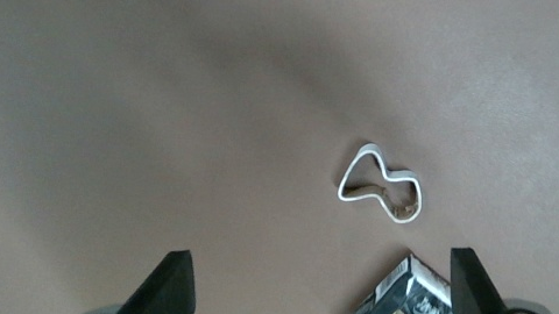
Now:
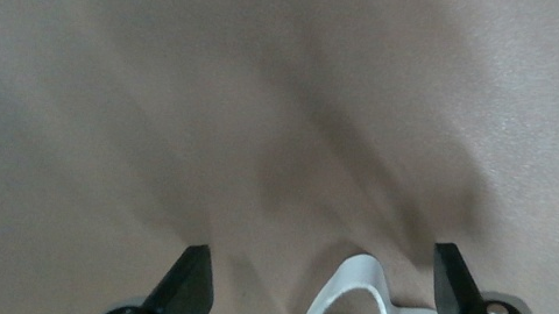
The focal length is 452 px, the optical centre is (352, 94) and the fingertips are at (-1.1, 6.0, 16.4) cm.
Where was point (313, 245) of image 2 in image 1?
[342, 142]
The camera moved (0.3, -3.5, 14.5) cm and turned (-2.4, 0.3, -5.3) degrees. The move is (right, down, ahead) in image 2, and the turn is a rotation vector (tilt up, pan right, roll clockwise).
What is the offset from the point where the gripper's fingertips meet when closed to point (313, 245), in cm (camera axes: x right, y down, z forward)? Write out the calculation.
Same point in image 1: (342, 142)
Lens distortion: small
Without the rotation = (342, 142) rotated by (2.4, -0.3, 5.3) degrees = (336, 122)
Parallax in y = 122 - 245 = -123 px
Pixels from centre = 122 - 94 = 28 px
Depth = (focal length * move down - pixels from centre * move ahead) / parallax = (452 * (-3.5) - 28 * 14.5) / (-123) = (-1582 - 406) / (-123) = -1988 / (-123) = 16.2 cm
Right of the camera = (x - centre x) * depth / focal length = (313 - 352) * 16.2 / 452 = -1.4 cm
Down from the camera = (y - centre y) * depth / focal length = (245 - 94) * 16.2 / 452 = 5.4 cm
From the fingertips = (right, down, depth) - fingertips = (-1.4, 5.4, 16.2) - (-1.1, 6.0, 16.4) = (-0.3, -0.6, -0.2) cm
Between the fingers? yes
